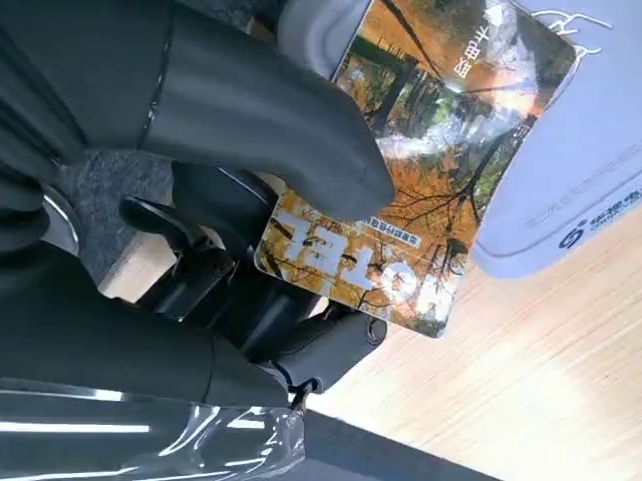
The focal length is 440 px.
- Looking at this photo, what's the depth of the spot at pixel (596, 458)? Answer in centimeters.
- Depth: 31.8 cm.
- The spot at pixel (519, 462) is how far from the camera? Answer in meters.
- 0.304 m from the camera.
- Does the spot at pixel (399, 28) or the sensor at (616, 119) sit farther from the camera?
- The farther one is the sensor at (616, 119).
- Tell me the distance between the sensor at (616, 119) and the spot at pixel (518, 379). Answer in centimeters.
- My estimate is 15.6 cm.
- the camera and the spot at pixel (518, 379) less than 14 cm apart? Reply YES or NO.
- NO
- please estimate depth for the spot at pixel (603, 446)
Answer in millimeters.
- The spot at pixel (603, 446) sits about 307 mm away.
